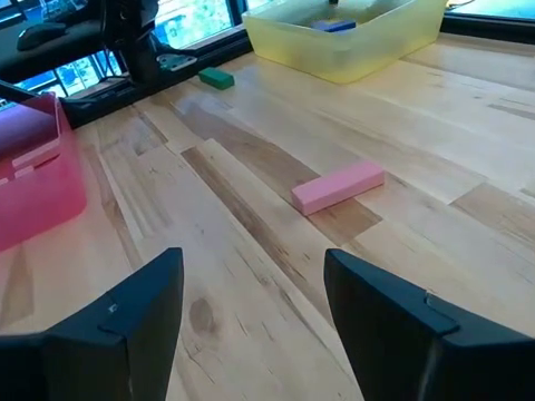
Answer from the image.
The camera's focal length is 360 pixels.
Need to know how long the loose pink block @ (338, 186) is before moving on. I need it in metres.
In real life, the loose pink block @ (338, 186) is about 0.078 metres long.
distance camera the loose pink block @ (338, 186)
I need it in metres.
The estimated depth of the loose pink block @ (338, 186) from the camera is 0.294 metres.
